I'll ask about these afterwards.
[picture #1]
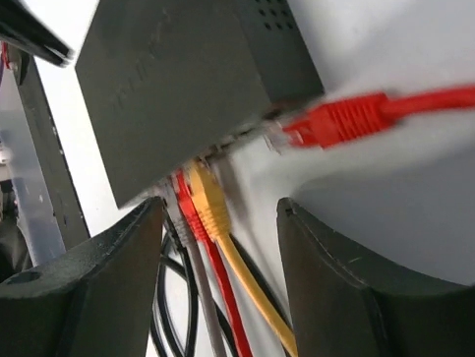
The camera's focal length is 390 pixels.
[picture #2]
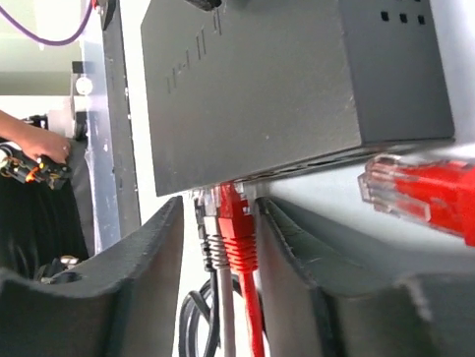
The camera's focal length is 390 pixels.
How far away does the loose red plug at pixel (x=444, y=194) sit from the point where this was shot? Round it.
8 centimeters
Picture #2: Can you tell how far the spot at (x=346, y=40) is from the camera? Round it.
7 centimeters
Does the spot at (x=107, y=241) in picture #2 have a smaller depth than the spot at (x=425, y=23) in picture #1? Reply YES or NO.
NO
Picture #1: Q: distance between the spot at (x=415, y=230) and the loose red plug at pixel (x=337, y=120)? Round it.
4 centimeters
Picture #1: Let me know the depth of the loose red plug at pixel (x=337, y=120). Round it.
12 centimeters
